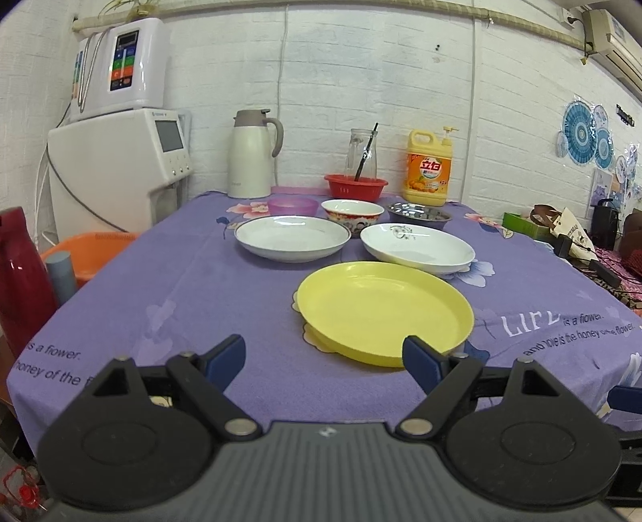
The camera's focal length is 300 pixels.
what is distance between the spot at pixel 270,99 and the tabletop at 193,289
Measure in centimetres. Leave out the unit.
73.4
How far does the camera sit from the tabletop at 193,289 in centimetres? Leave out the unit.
31.8
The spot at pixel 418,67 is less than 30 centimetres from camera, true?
no
